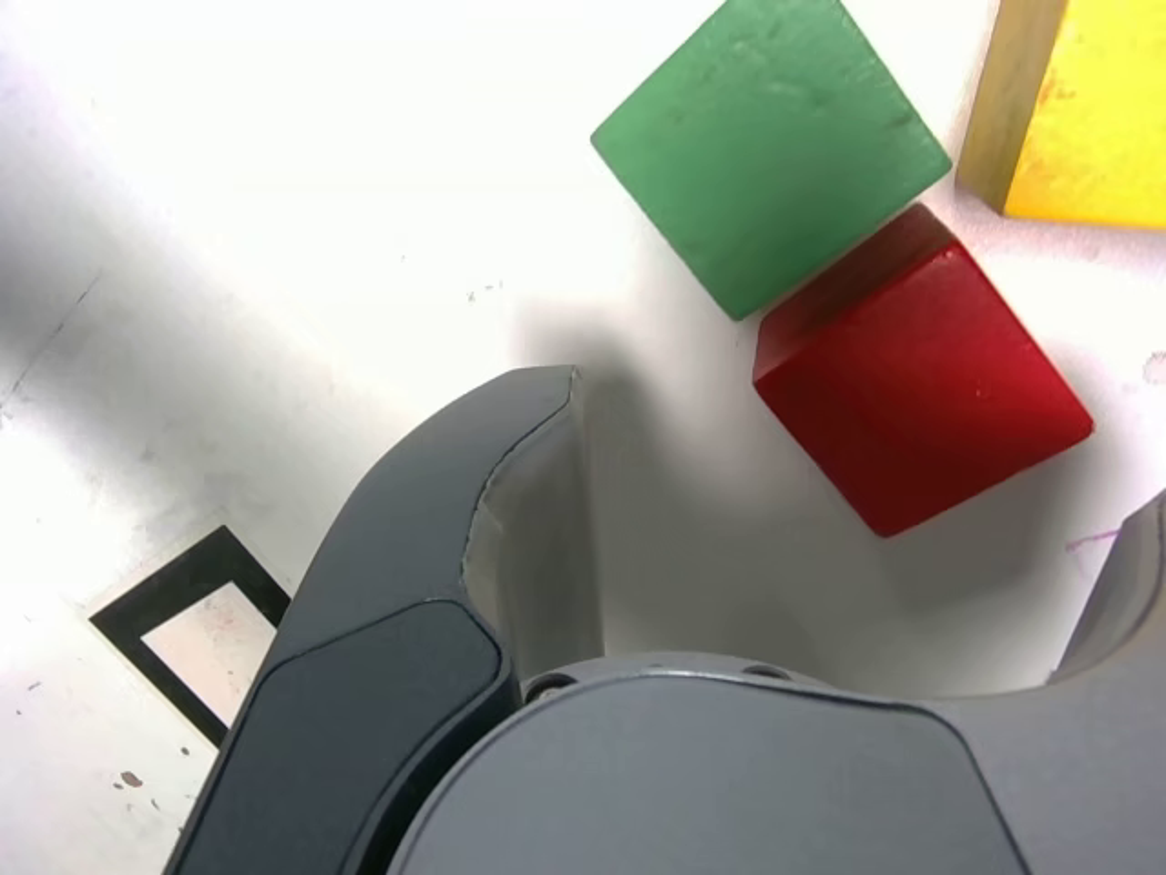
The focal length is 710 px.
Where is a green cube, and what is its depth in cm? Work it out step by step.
Location: (771, 144)
Edges: (689, 40), (852, 246)
Apparent size = √((852 − 689)² + (246 − 40)²) = 263 px
Physical size ≈ 4.0 cm
Depth = focal length × physical size / apparent size = 710 × 4.0 / 263 = 10.8 cm
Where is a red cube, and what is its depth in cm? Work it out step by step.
Location: (897, 365)
Edges: (814, 459), (1010, 313)
Apparent size = √((1010 − 814)² + (459 − 313)²) = 244 px
Physical size ≈ 3.9 cm
Depth = focal length × physical size / apparent size = 710 × 3.9 / 244 = 11.3 cm
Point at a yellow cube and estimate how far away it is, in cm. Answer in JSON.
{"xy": [1066, 132], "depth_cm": 9.8}
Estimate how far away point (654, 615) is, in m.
0.207
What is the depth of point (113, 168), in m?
0.190
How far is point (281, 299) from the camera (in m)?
0.194
